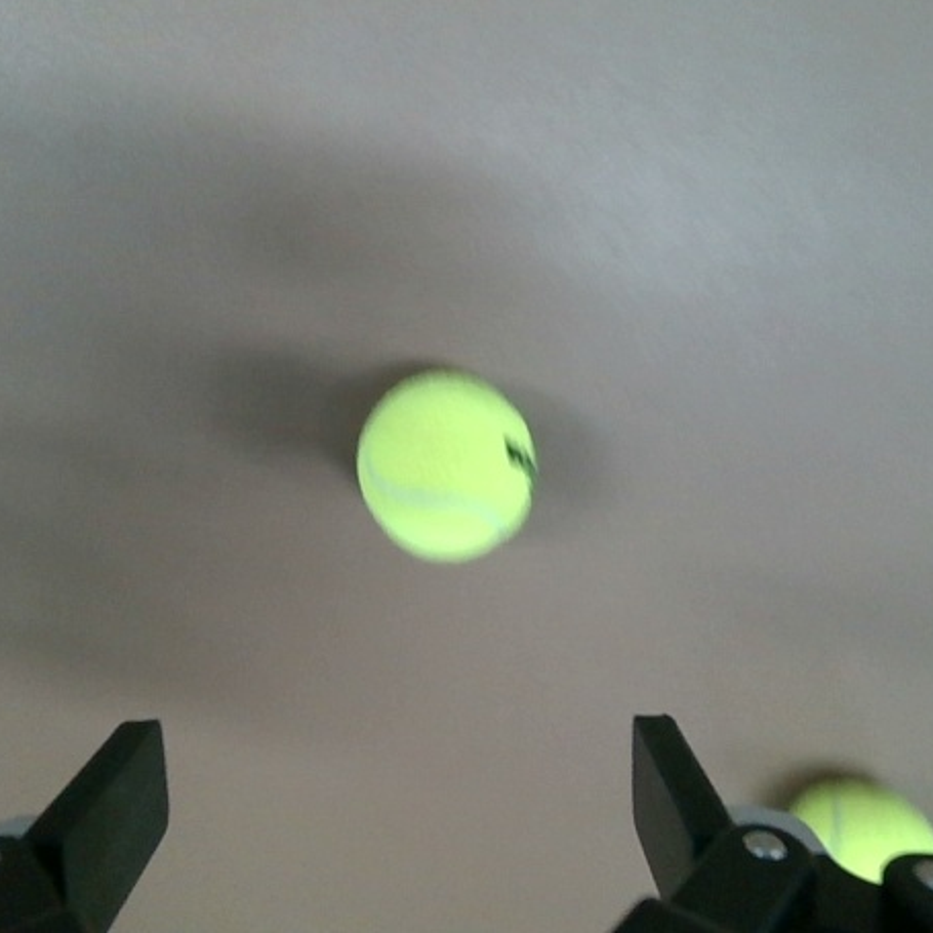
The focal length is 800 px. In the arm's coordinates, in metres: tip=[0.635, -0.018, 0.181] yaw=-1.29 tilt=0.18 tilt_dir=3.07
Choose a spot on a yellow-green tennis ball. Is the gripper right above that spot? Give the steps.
Yellow-green tennis ball: pixel (864, 821)
Spot straight below the gripper: (439, 515)
Offset right in the image: about 0.179 m
Offset up in the image: about -0.151 m
Image right, in the arm's axes = (cos(yaw), sin(yaw)) = (cos(-1.29), sin(-1.29)) = (0.277, -0.961)
Image up, in the arm's axes = (-sin(yaw), cos(yaw)) = (0.961, 0.277)
Move = offset right * image right + offset up * image up = 0.179 * (0.277, -0.961) + (-0.151) * (0.961, 0.277) = (-0.096, -0.214) m
Goal = tip + move = (0.635, -0.018) + (-0.096, -0.214) = (0.539, -0.232) m
Distance to move = sqrt((-0.096)^2 + (-0.214)^2) = 0.235 m
Lined up (within 0.02 m)? 0.235 >= 0.02, so no
